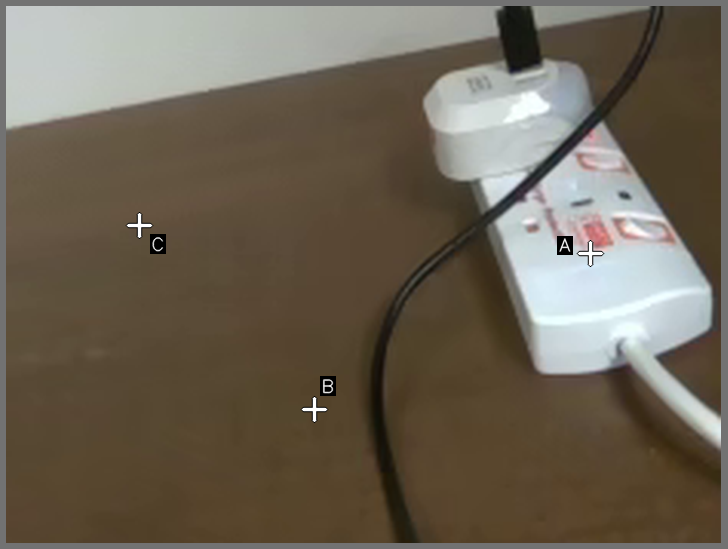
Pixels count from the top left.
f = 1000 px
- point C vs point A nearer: point A
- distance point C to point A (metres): 0.229
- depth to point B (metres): 0.362
